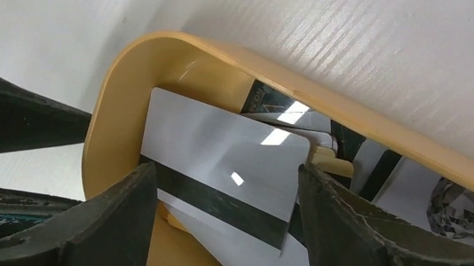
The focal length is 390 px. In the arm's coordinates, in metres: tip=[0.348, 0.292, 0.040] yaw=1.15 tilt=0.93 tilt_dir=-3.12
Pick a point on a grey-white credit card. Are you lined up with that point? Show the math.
Grey-white credit card: pixel (228, 159)
Where the gripper would land if lowered straight down: (247, 163)
Offset right in the image ~ -0.009 m
Offset up in the image ~ 0.001 m
Image right, in the arm's axes = (cos(yaw), sin(yaw)) = (cos(1.15), sin(1.15)) = (0.408, 0.913)
Image up, in the arm's axes = (-sin(yaw), cos(yaw)) = (-0.913, 0.408)
Move = offset right * image right + offset up * image up = -0.009 * (0.408, 0.913) + 0.001 * (-0.913, 0.408) = (-0.005, -0.008) m
Target = tip + move = (0.348, 0.292) + (-0.005, -0.008) = (0.343, 0.284) m
Distance to move = sqrt((-0.005)**2 + (-0.008)**2) = 0.009 m
Lined up (within 0.02 m)? 0.009 < 0.02, so yes
